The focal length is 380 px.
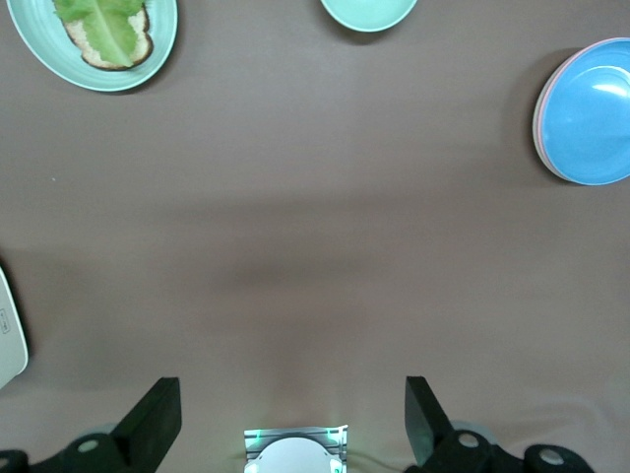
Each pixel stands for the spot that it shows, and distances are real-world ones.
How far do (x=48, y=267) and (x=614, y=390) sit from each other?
1.04 m

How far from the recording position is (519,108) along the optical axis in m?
0.56

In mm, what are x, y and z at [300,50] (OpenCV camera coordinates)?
(-24, -259, 518)

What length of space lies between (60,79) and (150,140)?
0.13 m

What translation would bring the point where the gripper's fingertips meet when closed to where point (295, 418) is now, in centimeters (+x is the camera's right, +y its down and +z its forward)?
(-3.1, 26.8, 54.3)

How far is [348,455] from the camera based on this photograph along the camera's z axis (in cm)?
74.4

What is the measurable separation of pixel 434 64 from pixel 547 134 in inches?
8.00

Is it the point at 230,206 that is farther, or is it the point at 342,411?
the point at 342,411

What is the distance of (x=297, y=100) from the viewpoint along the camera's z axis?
537 mm

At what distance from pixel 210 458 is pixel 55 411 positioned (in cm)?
28.8

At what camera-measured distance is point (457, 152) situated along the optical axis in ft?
1.89

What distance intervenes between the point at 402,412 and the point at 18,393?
2.238 feet

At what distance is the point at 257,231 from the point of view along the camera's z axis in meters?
0.59

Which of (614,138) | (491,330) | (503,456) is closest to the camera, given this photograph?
(503,456)

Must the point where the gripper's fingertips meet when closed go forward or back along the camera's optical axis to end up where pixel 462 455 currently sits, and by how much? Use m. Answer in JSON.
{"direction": "back", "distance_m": 0.067}

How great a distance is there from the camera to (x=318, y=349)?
0.66 m

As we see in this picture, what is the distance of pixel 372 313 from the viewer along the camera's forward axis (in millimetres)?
650

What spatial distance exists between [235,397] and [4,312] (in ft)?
1.27

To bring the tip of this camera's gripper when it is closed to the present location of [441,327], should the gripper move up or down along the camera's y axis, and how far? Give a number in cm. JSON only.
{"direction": "down", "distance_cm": 9.0}

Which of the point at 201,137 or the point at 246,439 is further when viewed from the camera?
the point at 246,439

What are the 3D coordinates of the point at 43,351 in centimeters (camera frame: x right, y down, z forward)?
(-45.8, 18.5, 63.2)

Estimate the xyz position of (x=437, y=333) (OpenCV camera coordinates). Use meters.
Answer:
(0.211, 0.164, 0.672)

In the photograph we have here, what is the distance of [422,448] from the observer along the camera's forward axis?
0.12m

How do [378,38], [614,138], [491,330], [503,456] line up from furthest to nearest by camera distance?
1. [491,330]
2. [614,138]
3. [378,38]
4. [503,456]

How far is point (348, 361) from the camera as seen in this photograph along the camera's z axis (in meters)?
0.68

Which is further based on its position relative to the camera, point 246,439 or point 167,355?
point 246,439

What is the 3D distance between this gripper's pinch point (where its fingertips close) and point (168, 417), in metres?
0.05
